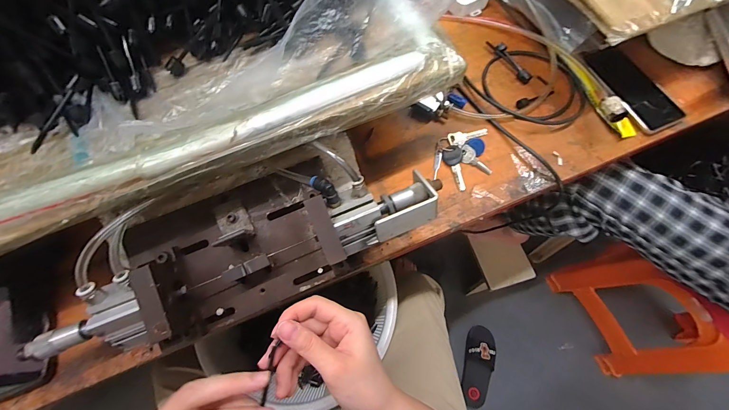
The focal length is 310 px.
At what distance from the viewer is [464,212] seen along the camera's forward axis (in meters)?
0.42

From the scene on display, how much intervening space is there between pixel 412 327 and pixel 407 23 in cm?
45.3

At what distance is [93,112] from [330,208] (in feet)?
0.84

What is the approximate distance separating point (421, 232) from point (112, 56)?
1.291ft

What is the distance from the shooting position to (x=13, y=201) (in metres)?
0.27

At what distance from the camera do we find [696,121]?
0.47m

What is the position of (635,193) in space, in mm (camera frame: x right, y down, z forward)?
(450, -19, 511)

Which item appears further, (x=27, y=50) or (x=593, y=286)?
(x=593, y=286)

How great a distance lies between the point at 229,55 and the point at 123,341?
320mm

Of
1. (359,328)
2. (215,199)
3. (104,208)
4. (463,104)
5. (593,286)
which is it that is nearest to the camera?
(359,328)

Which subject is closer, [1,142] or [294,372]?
[294,372]

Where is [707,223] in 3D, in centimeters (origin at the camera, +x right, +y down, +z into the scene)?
(55.1, 3.0, 49.4)

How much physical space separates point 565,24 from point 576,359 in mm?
1004

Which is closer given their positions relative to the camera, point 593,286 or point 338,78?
point 338,78

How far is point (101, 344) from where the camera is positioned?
370mm

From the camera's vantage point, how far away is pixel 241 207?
1.212ft

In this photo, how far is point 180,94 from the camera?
33.3cm

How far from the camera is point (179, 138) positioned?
11.82 inches

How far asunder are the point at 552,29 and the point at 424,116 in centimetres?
26.6

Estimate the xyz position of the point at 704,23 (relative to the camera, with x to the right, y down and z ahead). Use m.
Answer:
(0.538, -0.289, 0.487)

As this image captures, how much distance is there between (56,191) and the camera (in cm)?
27.3

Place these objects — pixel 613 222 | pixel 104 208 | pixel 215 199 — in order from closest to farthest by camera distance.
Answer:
pixel 104 208 → pixel 215 199 → pixel 613 222

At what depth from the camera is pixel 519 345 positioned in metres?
1.03
